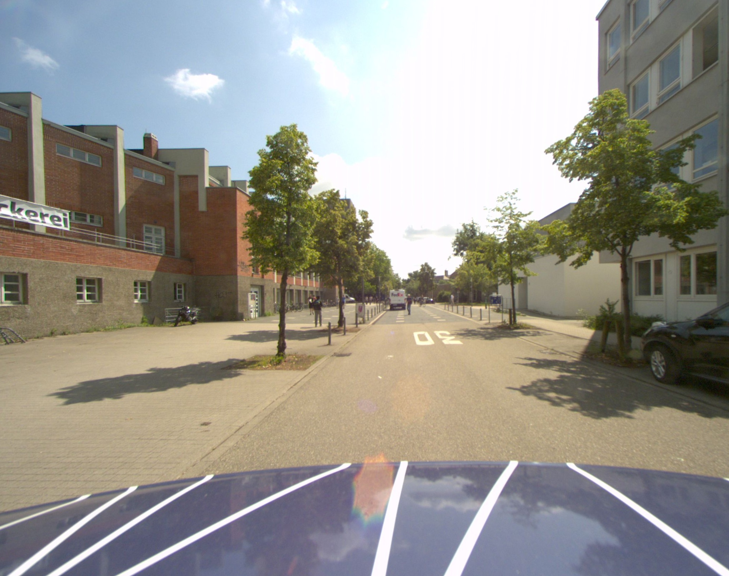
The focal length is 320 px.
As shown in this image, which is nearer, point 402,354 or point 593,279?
point 402,354

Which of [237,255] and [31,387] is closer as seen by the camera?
[31,387]

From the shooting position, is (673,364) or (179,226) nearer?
(673,364)

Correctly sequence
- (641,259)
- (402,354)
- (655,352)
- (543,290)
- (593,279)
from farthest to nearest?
(543,290) → (593,279) → (641,259) → (402,354) → (655,352)

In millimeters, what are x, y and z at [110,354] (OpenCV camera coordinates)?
(-7557, 2041, 10869)

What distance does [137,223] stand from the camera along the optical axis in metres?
21.8

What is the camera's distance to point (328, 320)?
24.3 meters

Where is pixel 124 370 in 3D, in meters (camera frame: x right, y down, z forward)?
(-5.55, 1.98, 8.40)

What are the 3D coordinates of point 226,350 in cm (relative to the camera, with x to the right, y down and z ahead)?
(-438, 206, 1120)

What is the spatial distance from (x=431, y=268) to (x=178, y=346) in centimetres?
6443

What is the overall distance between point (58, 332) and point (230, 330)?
6.20 metres

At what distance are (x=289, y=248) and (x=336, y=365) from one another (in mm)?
3284

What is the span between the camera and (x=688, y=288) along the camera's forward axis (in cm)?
1090

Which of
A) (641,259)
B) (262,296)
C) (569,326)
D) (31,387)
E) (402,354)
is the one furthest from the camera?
(262,296)

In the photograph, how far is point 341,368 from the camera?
317 inches

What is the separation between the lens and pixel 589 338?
11113 millimetres

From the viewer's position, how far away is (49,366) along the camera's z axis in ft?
30.0

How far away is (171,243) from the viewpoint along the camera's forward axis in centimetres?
2336

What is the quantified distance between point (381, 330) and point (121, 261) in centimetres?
1335

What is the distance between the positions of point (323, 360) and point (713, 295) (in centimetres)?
1323

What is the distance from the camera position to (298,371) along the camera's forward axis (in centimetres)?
802

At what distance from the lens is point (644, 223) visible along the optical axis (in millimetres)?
5890

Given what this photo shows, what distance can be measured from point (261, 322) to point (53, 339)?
9.80 metres
